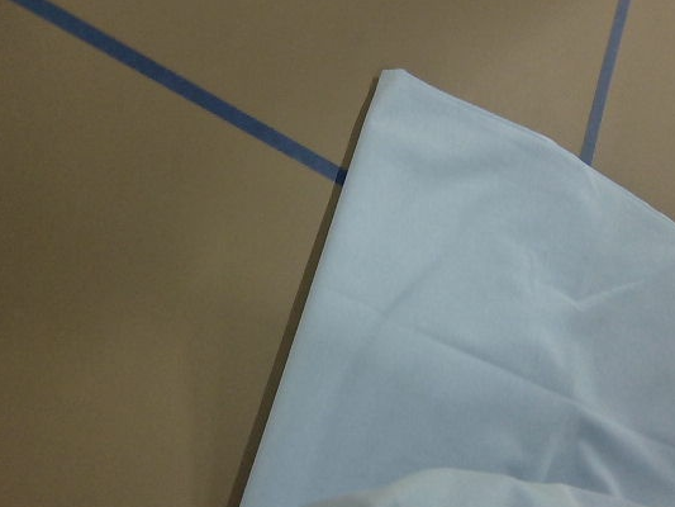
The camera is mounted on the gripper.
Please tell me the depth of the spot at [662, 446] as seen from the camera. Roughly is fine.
The spot at [662, 446] sits about 14 inches away.
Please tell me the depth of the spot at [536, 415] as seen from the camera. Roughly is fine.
The spot at [536, 415] sits about 13 inches away.
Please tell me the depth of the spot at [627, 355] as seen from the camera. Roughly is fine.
The spot at [627, 355] sits about 14 inches away.
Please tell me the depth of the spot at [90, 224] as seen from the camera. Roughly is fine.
The spot at [90, 224] sits about 11 inches away.
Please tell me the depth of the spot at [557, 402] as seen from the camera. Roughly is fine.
The spot at [557, 402] sits about 13 inches away.
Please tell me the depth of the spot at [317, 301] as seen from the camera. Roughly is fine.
The spot at [317, 301] sits about 12 inches away.
